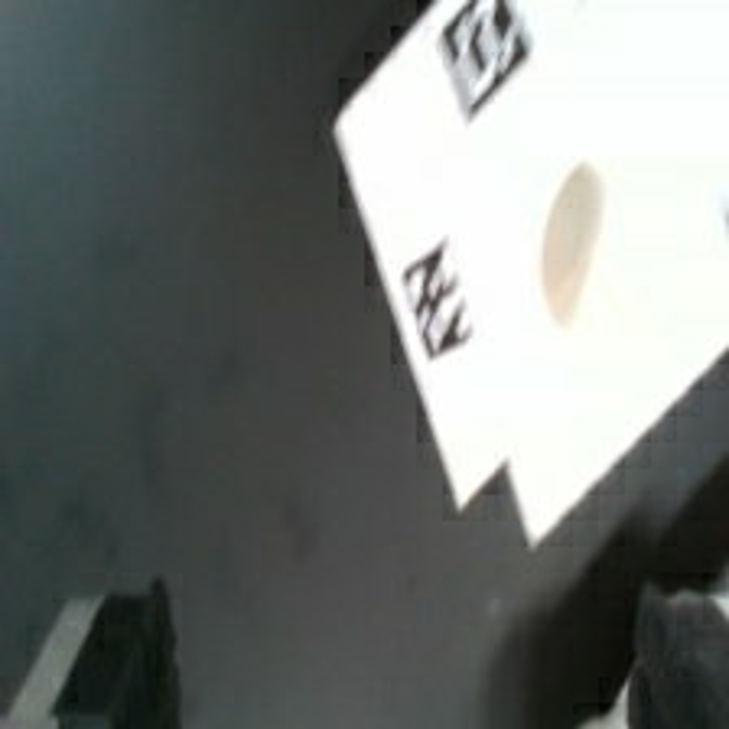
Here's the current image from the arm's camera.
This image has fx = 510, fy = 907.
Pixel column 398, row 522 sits 19.3 cm from the camera.
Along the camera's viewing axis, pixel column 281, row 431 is 18.5 cm out.
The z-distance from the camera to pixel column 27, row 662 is 19.3 cm.
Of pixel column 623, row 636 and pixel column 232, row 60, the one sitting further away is pixel column 623, row 636.
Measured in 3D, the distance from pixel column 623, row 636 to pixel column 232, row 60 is 19.1 cm.
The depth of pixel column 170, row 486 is 18.6 cm.
